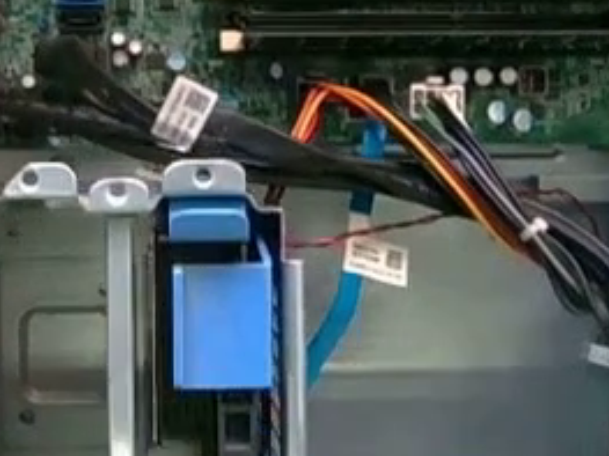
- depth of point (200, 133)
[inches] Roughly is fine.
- Depth: 10 inches.
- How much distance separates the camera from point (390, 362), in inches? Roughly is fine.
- I'd say 14 inches.
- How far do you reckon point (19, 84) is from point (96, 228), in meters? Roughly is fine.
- Best guess: 0.06 meters.
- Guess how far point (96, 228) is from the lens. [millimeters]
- Maybe 338 millimeters.
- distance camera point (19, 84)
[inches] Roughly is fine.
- About 12 inches.
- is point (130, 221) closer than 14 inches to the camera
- yes
